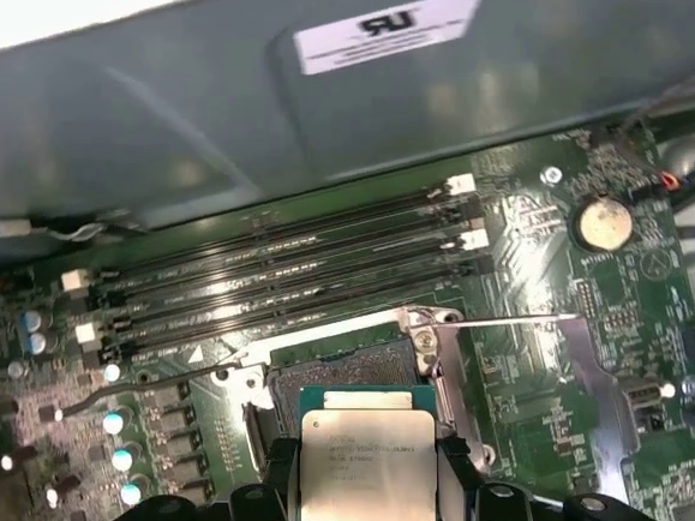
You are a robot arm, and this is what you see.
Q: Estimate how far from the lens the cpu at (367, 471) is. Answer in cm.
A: about 14.8 cm
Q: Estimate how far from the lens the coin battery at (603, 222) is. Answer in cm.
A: about 18.5 cm
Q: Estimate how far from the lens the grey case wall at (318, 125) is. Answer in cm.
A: about 12.1 cm
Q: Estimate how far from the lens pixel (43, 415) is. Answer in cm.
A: about 18.8 cm
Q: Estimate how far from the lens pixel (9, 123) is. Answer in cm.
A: about 8.2 cm
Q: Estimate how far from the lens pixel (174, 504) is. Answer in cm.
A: about 10.7 cm
